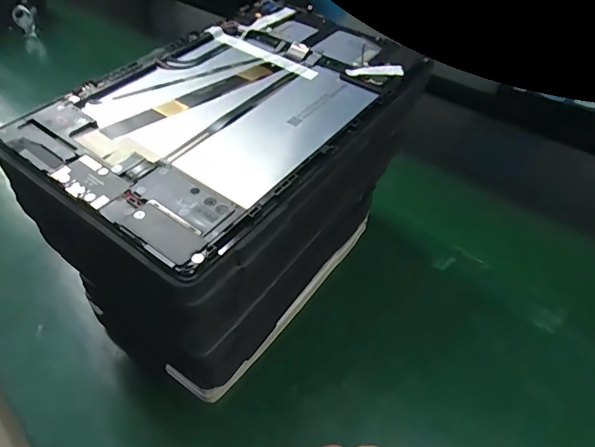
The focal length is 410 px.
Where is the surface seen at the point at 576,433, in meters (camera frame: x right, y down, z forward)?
(0.193, 0.147, 0.296)

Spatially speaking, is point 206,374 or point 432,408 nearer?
point 206,374

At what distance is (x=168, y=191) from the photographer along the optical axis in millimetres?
185

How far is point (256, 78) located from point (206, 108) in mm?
43

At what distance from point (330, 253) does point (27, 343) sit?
0.266m

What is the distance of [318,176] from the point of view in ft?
0.699

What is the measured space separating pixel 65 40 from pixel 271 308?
0.908 m

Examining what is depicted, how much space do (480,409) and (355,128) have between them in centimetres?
22.9

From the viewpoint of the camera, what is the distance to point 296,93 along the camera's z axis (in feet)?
0.853

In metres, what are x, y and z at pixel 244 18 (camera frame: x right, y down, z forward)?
(-0.041, -0.156, 0.321)

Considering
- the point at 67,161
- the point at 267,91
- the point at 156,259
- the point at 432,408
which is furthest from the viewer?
the point at 432,408

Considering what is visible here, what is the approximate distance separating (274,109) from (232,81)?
1.55 inches

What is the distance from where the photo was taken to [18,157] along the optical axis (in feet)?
0.644

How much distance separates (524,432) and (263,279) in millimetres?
227

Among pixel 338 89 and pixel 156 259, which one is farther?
pixel 338 89

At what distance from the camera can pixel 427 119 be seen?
1.980 ft

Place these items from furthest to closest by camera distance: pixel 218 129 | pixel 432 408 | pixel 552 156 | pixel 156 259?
pixel 552 156 → pixel 432 408 → pixel 218 129 → pixel 156 259

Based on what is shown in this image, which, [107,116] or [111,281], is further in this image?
[111,281]

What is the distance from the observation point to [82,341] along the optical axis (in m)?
0.324

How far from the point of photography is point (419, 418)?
0.306 m

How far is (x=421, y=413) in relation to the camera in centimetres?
30.8

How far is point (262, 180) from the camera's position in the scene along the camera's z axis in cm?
20.3

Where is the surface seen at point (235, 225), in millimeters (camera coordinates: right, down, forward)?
(-28, 1, 179)
